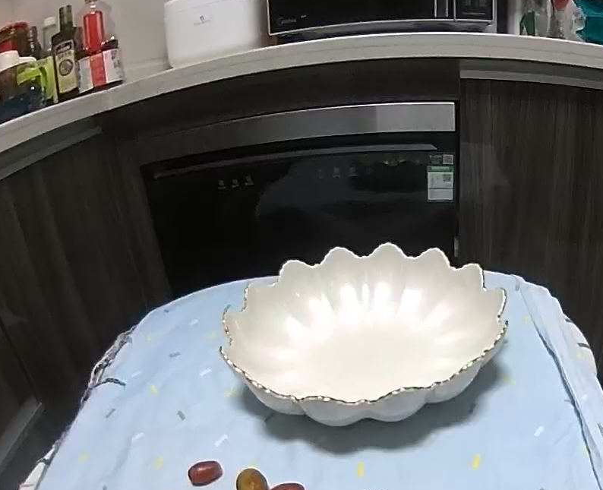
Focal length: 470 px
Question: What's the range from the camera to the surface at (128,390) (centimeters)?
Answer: 50.5

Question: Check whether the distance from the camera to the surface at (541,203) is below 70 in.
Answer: Yes.

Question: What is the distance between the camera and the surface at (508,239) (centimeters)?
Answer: 76.9

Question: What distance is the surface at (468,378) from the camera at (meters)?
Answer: 0.351

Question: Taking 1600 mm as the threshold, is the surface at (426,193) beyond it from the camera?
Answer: No.

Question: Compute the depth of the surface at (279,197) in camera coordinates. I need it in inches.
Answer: 33.3

